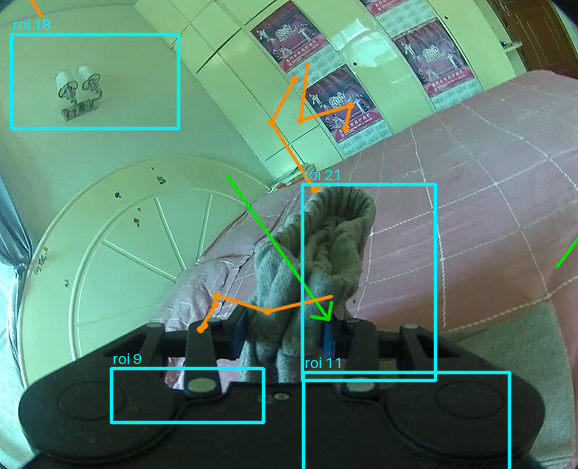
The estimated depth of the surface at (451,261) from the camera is 36.2 cm.
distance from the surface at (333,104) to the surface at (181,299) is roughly 153.9 cm
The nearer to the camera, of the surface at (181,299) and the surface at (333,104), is the surface at (181,299).
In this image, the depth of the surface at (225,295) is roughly 84.0 cm.
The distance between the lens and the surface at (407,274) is 41.5 cm.
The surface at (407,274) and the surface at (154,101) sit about 174.2 cm from each other.
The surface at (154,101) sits 142.2 cm from the camera.
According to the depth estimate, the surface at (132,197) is 114.1 cm from the camera.
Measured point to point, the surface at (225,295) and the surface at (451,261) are 66.5 cm apart.
